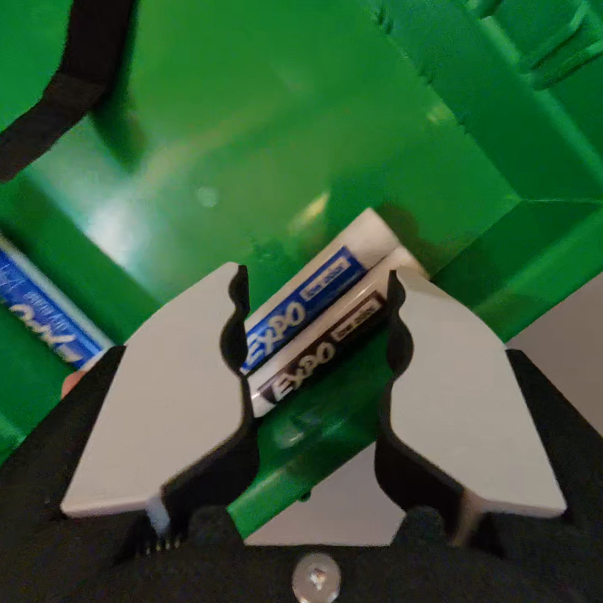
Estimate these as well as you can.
Query: What's the distance from my viewpoint to the surface at (51,60)? Answer in a sentence.
Result: Seen from the camera, the surface at (51,60) lies at a depth of 0.166 m.
Query: Between the surface at (511,141) and the surface at (317,122), what's closest to the camera? Answer in a sentence.
Result: Between the surface at (511,141) and the surface at (317,122), the one more in the foreground is the surface at (511,141).
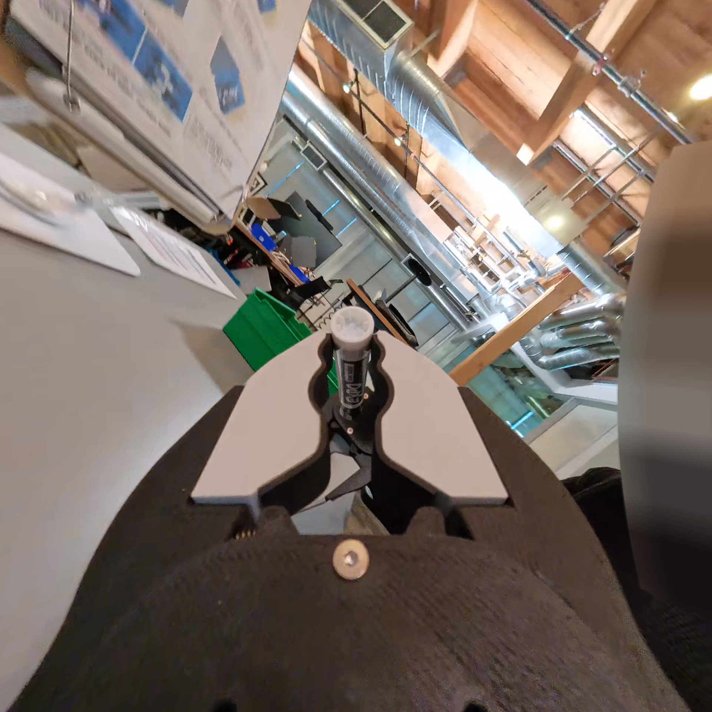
Query: What's the distance from my viewpoint to the surface at (195,317)? Answer in a sentence.
Result: Seen from the camera, the surface at (195,317) lies at a depth of 0.506 m.
Query: Between the surface at (402,498) and the surface at (85,241), what's closest to the camera? Answer in a sentence.
Result: Between the surface at (402,498) and the surface at (85,241), the one more in the foreground is the surface at (402,498).
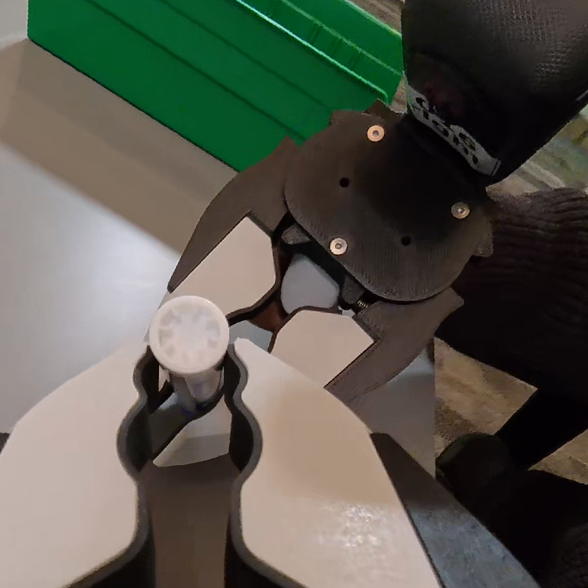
Query: What's the distance from my viewpoint to the surface at (324,170)? Answer in a sentence.
Result: Seen from the camera, the surface at (324,170) lies at a depth of 0.196 m.
Query: Between the surface at (142,305) and the surface at (347,238), what's closest to the camera? Answer in a sentence.
Result: Between the surface at (142,305) and the surface at (347,238), the one more in the foreground is the surface at (347,238).
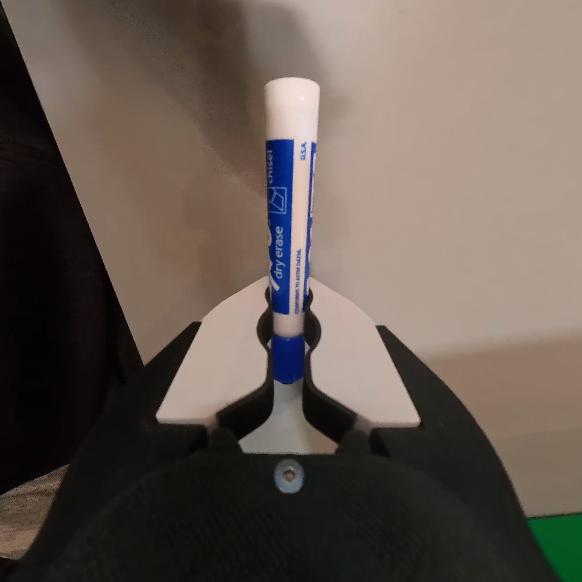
Query: What's the distance from my viewpoint to the surface at (245,11)? Answer in a sentence.
Result: Seen from the camera, the surface at (245,11) lies at a depth of 0.139 m.
Query: Between the surface at (574,182) and the surface at (112,338), what's closest to the camera? Answer in a sentence.
Result: Between the surface at (574,182) and the surface at (112,338), the one more in the foreground is the surface at (574,182).
